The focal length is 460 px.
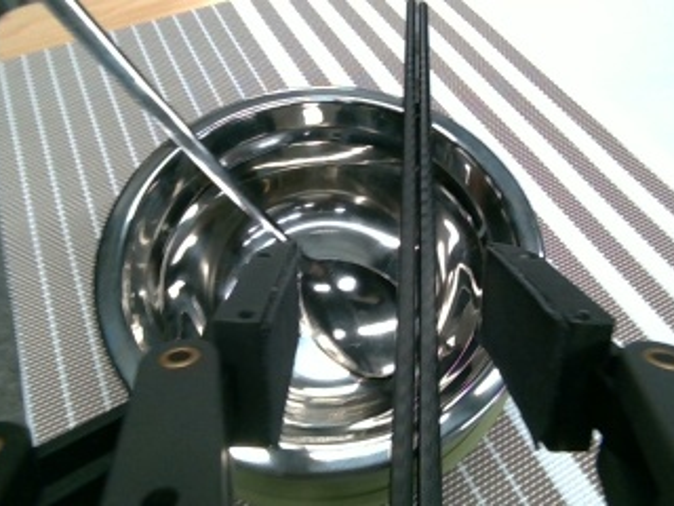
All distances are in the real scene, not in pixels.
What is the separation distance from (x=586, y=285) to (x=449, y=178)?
78 millimetres

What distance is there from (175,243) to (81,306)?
60 mm

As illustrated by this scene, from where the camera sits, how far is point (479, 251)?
0.16 metres

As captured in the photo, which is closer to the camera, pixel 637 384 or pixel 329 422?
pixel 637 384

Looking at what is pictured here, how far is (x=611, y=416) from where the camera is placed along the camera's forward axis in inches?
2.60

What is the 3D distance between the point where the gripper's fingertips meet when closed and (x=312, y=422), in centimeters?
5.4

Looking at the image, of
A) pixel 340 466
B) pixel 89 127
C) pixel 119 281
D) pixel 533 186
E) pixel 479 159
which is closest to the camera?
pixel 340 466

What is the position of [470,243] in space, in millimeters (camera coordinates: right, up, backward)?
(49, 3, -165)

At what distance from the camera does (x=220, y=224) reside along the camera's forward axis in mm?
179

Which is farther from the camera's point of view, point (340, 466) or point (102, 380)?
point (102, 380)

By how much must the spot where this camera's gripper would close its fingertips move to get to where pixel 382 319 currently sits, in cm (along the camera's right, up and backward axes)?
(0.3, -1.6, -4.8)

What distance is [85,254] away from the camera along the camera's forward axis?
0.20m

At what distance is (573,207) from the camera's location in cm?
21.0

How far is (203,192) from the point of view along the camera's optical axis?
0.563 ft

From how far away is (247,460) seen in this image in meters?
0.10

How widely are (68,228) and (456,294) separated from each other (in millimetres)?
173

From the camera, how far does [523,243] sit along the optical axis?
141mm

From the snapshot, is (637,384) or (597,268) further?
(597,268)

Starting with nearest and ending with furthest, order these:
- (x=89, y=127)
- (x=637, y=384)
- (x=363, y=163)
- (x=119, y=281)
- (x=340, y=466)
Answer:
(x=637, y=384) < (x=340, y=466) < (x=119, y=281) < (x=363, y=163) < (x=89, y=127)

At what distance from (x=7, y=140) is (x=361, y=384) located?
0.22 meters

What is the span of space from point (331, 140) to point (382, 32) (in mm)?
136

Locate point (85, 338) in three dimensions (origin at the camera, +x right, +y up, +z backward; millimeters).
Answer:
(-99, -34, -183)

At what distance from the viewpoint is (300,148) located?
0.606ft

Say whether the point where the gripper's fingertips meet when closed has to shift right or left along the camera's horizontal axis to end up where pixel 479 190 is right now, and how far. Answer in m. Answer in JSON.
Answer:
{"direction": "right", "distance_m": 0.037}

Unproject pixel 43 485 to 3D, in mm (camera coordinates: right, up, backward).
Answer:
(-39, -31, -61)

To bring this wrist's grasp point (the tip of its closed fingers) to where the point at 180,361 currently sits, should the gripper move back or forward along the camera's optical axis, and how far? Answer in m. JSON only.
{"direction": "back", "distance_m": 0.045}

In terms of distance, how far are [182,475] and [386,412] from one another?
0.10 meters
